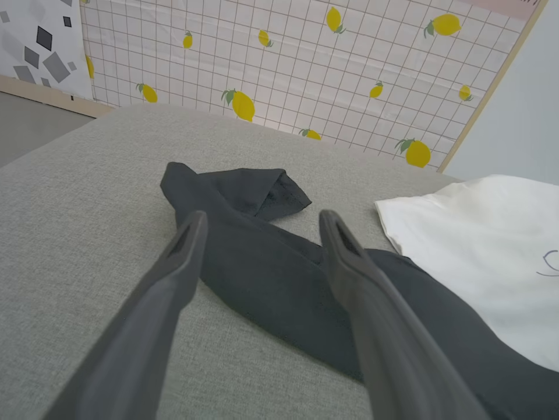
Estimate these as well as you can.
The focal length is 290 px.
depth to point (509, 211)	31 cm
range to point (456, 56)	77 cm
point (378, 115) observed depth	89 cm
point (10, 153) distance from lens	81 cm
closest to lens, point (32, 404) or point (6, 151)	Point (32, 404)
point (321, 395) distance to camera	17 cm
